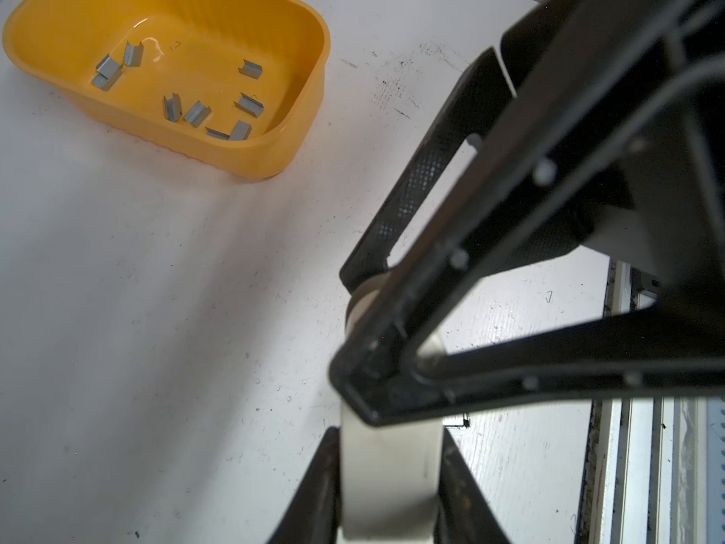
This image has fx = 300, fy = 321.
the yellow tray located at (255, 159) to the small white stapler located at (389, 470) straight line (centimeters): 25.7
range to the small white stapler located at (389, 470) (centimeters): 7.0
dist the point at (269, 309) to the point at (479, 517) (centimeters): 24.0
